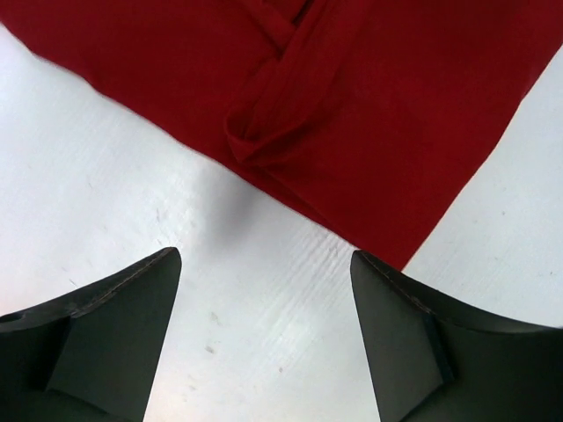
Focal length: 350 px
<question>Give the lateral move that would center the gripper on the red cloth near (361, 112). Give it in millimetres.</question>
<answer>Right 65 mm</answer>
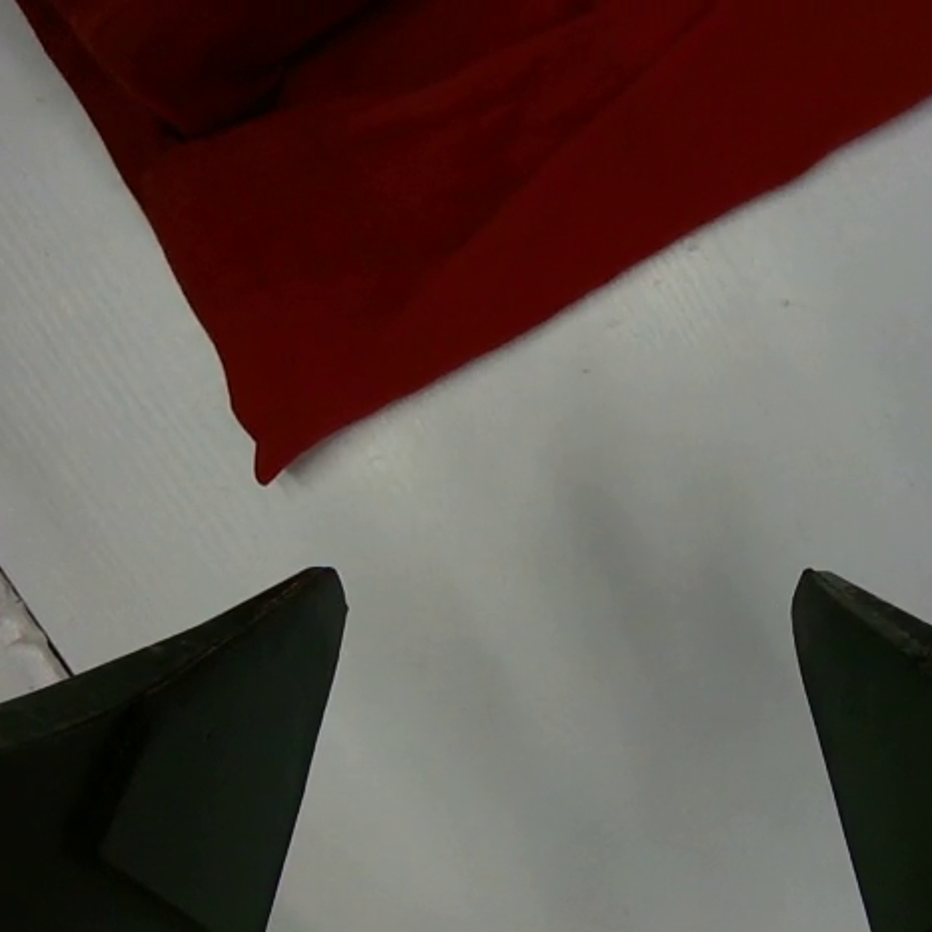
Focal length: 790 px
<question>Give the lateral move that would center the gripper on the red cloth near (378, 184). Give it in millimetres.</question>
<answer>Left 60 mm</answer>
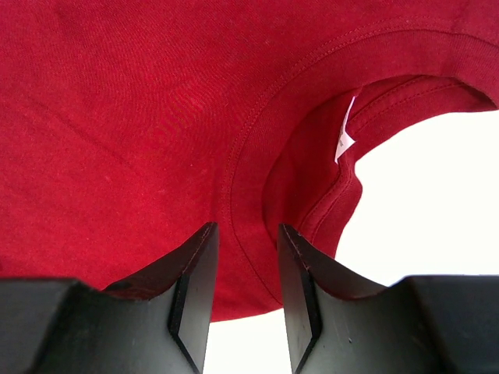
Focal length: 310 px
<question>Give the lateral move that would center the gripper on the red cloth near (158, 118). Give it in millimetres.</question>
<answer>Left 43 mm</answer>
